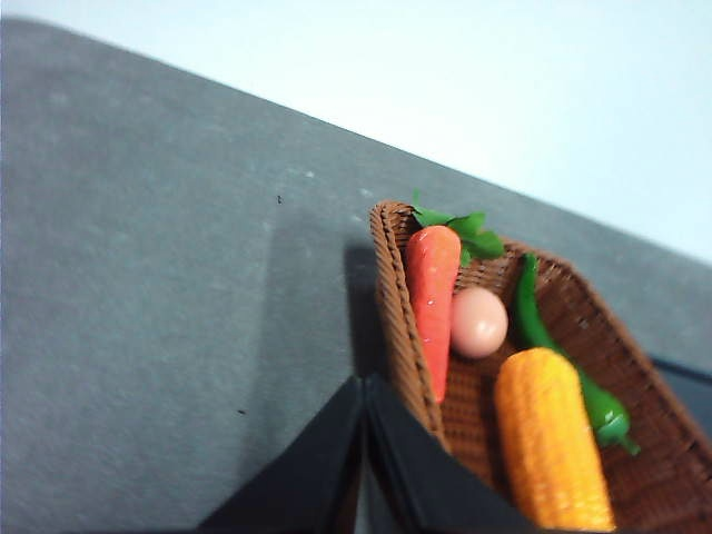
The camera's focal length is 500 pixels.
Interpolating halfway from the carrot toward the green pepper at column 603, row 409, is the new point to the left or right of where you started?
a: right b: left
a
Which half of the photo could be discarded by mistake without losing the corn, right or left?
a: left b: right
a
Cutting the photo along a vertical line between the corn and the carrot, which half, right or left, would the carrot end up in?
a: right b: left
b
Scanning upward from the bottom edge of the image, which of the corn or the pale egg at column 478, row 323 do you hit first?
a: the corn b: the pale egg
a
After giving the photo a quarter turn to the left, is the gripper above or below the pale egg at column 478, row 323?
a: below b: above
a
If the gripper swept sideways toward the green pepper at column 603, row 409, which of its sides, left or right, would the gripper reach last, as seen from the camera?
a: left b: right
b
